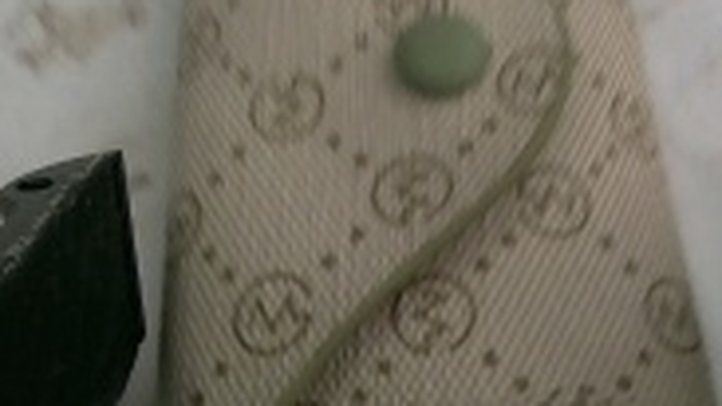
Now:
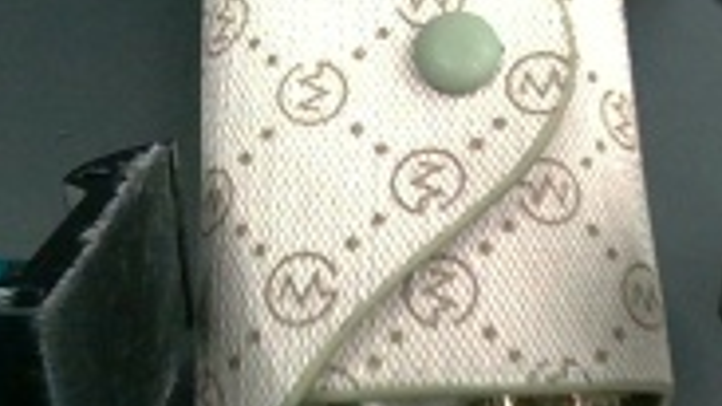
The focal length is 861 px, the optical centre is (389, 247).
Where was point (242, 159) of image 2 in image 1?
moved
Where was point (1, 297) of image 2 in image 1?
on the gripper
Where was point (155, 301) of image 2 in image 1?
on the gripper
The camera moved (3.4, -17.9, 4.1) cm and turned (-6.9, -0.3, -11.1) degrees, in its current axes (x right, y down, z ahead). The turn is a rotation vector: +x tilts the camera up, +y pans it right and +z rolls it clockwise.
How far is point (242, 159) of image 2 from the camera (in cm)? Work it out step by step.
Match in image 1: it moved, so can't triangulate
Estimated depth ≈ 9.4 cm
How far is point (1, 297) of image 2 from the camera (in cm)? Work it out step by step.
Match in image 1: it moves with the camera, so can't triangulate
Estimated depth ≈ 6.8 cm
